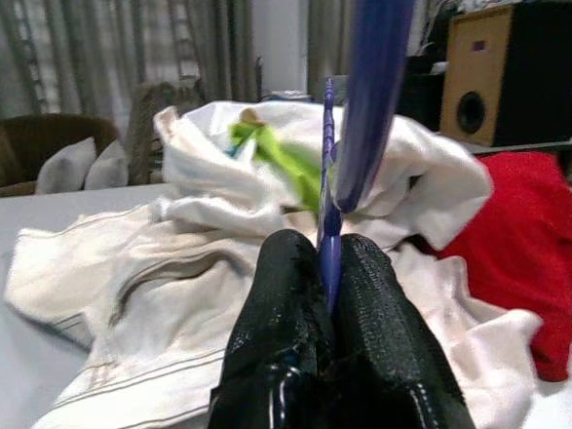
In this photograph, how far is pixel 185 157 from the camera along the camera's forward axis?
1.158ft

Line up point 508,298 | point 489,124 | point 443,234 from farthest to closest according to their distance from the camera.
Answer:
point 489,124
point 443,234
point 508,298

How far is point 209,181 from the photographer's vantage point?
335mm

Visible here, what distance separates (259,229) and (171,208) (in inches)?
3.65

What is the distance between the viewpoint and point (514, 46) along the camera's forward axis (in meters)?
0.910

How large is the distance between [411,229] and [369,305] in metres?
0.325

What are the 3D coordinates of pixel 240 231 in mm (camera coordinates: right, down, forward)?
(-32, 12, 279)

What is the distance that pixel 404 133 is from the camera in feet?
1.098

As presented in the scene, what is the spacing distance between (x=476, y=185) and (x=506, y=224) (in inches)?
2.06

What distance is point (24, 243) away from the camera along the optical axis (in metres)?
0.484

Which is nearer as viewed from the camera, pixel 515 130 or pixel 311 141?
pixel 311 141

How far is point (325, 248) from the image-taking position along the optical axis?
8.4 centimetres

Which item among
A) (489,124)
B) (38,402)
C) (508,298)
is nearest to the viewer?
(38,402)

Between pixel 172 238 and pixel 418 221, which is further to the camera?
pixel 418 221

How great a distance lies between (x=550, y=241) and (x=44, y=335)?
0.443 meters

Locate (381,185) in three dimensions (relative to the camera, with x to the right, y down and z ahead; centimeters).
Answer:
(8.8, -2.6, 36.0)

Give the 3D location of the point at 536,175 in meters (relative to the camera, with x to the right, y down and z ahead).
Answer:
(0.248, -0.038, 0.384)

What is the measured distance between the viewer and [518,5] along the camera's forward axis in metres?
0.880

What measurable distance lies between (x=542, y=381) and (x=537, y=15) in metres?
0.944

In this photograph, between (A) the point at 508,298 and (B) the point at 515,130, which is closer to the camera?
(A) the point at 508,298

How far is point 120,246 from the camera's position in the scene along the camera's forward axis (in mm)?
449

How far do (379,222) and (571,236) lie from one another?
169 mm

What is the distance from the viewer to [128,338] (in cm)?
25.4
